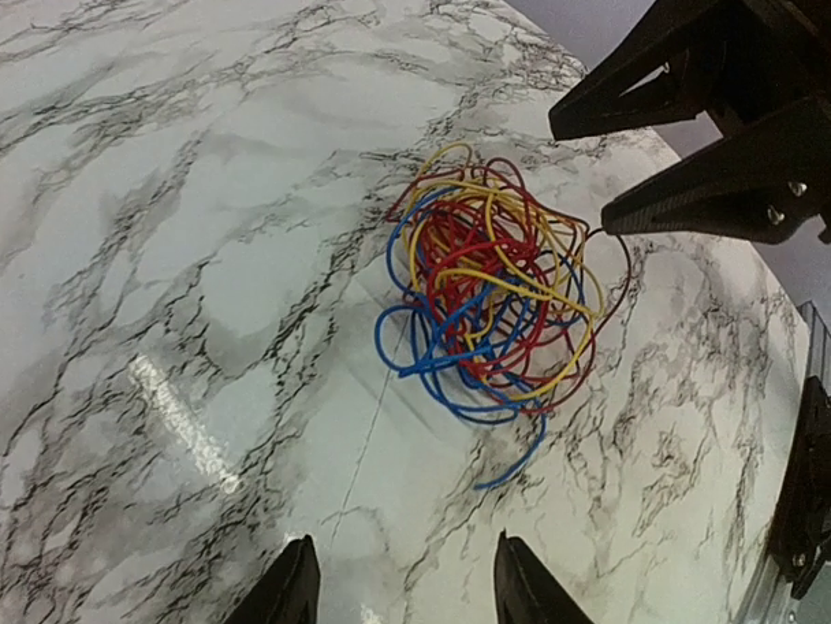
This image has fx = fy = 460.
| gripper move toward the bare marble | Left 4.4 inches, then up 3.0 inches, then forward 6.4 inches |
